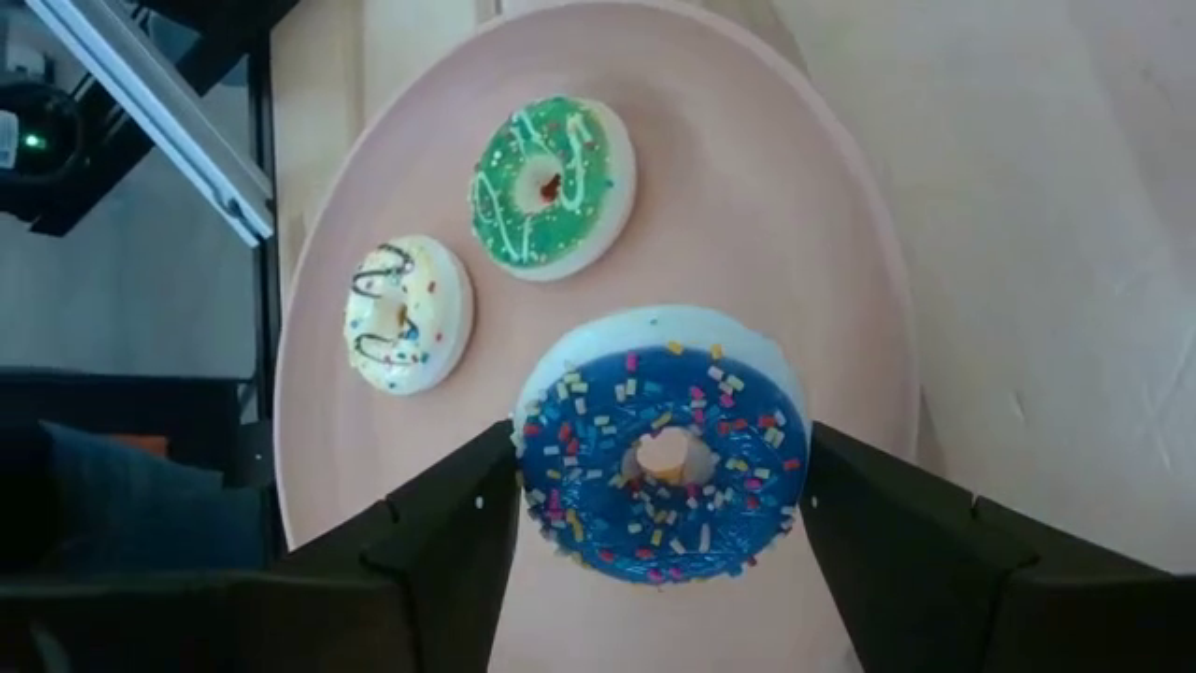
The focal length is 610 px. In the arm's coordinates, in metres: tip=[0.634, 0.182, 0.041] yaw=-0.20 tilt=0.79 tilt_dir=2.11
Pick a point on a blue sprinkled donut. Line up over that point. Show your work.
Blue sprinkled donut: at (654, 531)
Going straight down, the gripper lands at: (659, 444)
Error right in the image ≈ 0.005 m
Error up in the image ≈ -0.013 m
Image right, in the arm's axes = (cos(yaw), sin(yaw)) = (cos(-0.20), sin(-0.20)) = (0.980, -0.199)
Image up, in the arm's axes = (-sin(yaw), cos(yaw)) = (0.199, 0.980)
Move = error right × image right + error up × image up = 0.005 × (0.980, -0.199) + (-0.013) × (0.199, 0.980) = (0.002, -0.014) m
Goal = tip + move = (0.634, 0.182) + (0.002, -0.014) = (0.636, 0.168) m
Distance to move = √(0.002² + (-0.014)²) = 0.014 m
Lined up before the move (within 0.02 m)? 0.014 < 0.02, so yes
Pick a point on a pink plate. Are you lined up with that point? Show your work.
Pink plate: at (757, 242)
Going straight down, the gripper lands at: (659, 444)
Error right in the image ≈ 0.011 m
Error up in the image ≈ 0.044 m
Image right, in the arm's axes = (cos(yaw), sin(yaw)) = (cos(-0.20), sin(-0.20)) = (0.980, -0.199)
Image up, in the arm's axes = (-sin(yaw), cos(yaw)) = (0.199, 0.980)
Move = error right × image right + error up × image up = 0.011 × (0.980, -0.199) + 0.044 × (0.199, 0.980) = (0.020, 0.041) m
Goal = tip + move = (0.634, 0.182) + (0.020, 0.041) = (0.654, 0.223) m
Distance to move = √(0.020² + 0.041²) = 0.046 m
Lined up (within 0.02 m)? 0.046 ≥ 0.02, so no
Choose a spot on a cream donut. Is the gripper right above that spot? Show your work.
Cream donut: at (408, 307)
Going straight down, the gripper lands at: (659, 444)
Error right in the image ≈ -0.089 m
Error up in the image ≈ 0.041 m
Image right, in the arm's axes = (cos(yaw), sin(yaw)) = (cos(-0.20), sin(-0.20)) = (0.980, -0.199)
Image up, in the arm's axes = (-sin(yaw), cos(yaw)) = (0.199, 0.980)
Move = error right × image right + error up × image up = -0.089 × (0.980, -0.199) + 0.041 × (0.199, 0.980) = (-0.079, 0.058) m
Goal = tip + move = (0.634, 0.182) + (-0.079, 0.058) = (0.555, 0.240) m
Distance to move = √((-0.079)² + 0.058²) = 0.098 m
Lined up (within 0.02 m)? 0.098 ≥ 0.02, so no
